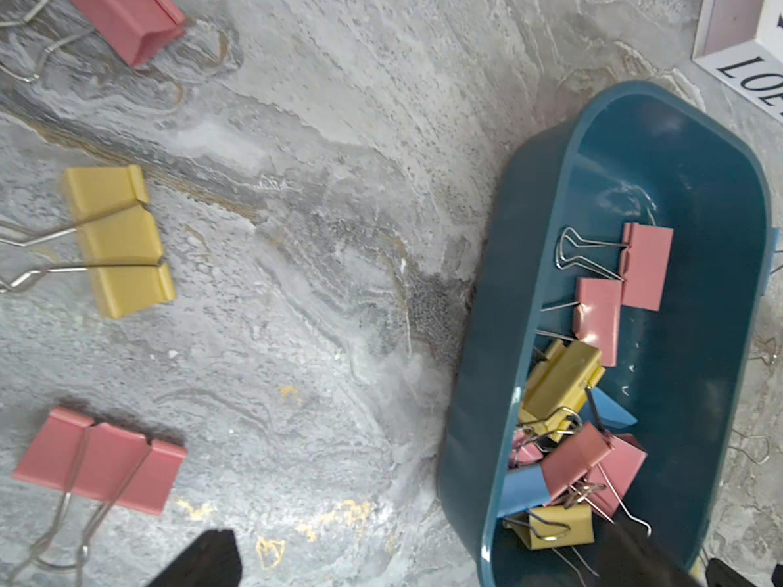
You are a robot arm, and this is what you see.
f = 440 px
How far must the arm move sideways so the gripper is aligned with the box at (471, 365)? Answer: 2.7 cm to the right.
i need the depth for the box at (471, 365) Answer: It's roughly 22.6 cm from the lens.
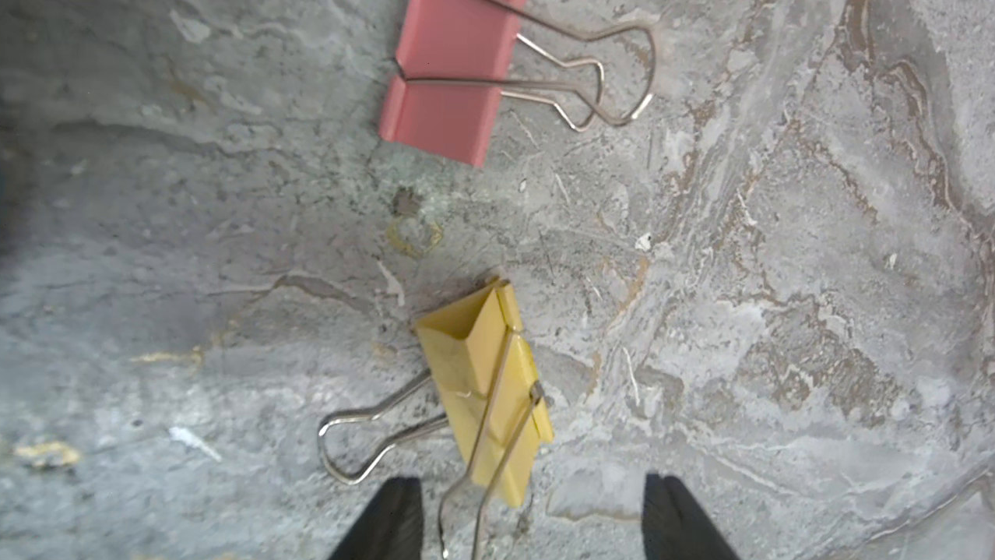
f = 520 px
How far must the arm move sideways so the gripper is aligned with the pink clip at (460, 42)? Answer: 1.9 cm to the left.
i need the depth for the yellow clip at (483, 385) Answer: It's roughly 12.8 cm from the lens.
